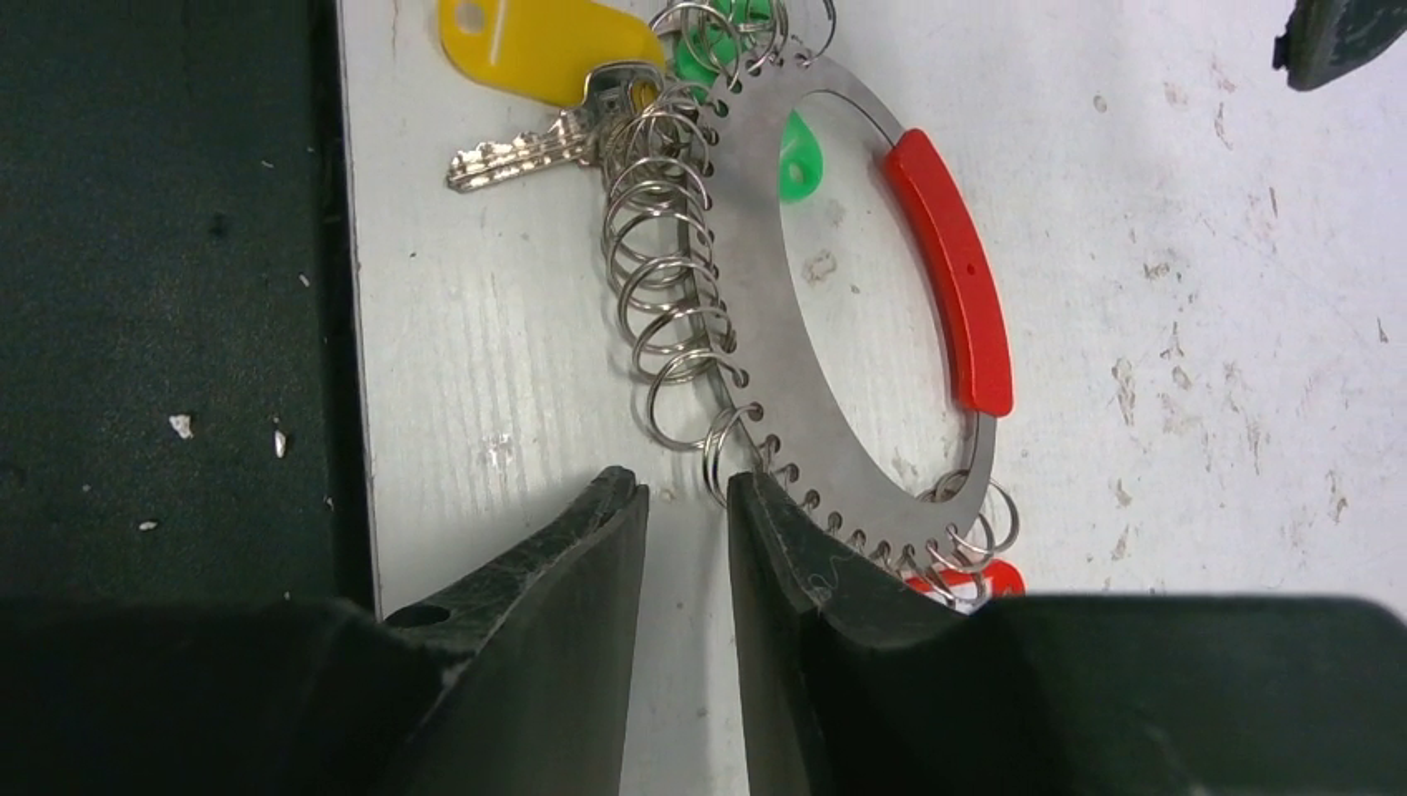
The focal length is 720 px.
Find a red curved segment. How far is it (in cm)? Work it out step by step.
Location: (916, 173)
Edge pixels: (908, 132), (999, 414)
Span in pixels = sqrt((999 - 908)^2 + (414 - 132)^2) = 296 px
Physical span: about 8.0 cm
Depth = focal length * physical span / span in pixels = 720 * 8.0 / 296 = 19.5 cm
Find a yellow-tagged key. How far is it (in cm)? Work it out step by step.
Location: (525, 45)
Edge pixels: (447, 53), (662, 53)
Span in pixels = 662 - 447 = 215 px
Physical span: about 4.6 cm
Depth = focal length * physical span / span in pixels = 720 * 4.6 / 215 = 15.4 cm
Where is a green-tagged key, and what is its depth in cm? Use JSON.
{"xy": [803, 166], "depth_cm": 18.3}
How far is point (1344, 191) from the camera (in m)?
0.323
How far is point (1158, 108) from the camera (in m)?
0.266
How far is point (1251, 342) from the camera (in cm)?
27.2
